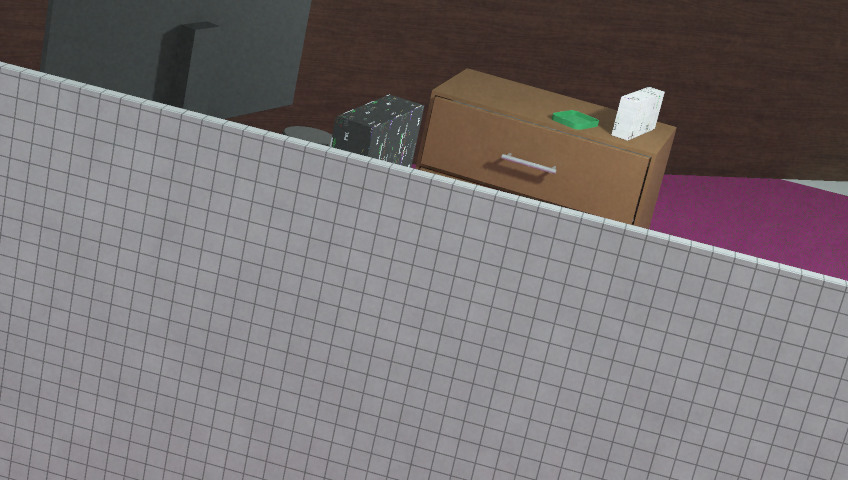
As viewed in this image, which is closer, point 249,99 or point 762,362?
point 762,362

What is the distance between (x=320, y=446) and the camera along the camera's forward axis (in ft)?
5.982

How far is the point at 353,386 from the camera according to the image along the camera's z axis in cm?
179.1

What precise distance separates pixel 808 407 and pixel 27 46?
148.86 inches

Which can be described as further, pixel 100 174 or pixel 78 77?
pixel 78 77

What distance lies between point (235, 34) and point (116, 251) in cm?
54.9

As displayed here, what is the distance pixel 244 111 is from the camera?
2331mm

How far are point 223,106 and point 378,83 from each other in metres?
3.368

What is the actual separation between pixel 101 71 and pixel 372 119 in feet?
1.212

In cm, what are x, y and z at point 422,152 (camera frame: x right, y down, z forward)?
(-0.3, -19.8, 354.8)

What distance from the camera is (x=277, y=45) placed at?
234.4 centimetres

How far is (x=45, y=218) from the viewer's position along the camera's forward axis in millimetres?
1800

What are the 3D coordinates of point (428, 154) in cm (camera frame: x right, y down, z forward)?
(1.0, -19.3, 353.3)

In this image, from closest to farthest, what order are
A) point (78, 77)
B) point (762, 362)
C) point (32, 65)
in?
point (762, 362), point (78, 77), point (32, 65)

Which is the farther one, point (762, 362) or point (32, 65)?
point (32, 65)

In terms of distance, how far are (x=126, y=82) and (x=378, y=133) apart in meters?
0.342

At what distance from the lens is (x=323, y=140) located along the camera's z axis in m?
2.291

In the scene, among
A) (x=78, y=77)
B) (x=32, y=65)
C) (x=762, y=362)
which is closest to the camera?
(x=762, y=362)

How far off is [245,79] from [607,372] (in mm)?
833

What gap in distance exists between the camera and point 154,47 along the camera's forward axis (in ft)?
6.882

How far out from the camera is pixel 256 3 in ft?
7.416

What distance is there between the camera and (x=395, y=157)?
7.284ft

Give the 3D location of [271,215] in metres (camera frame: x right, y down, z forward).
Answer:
(-0.170, -0.027, 1.746)
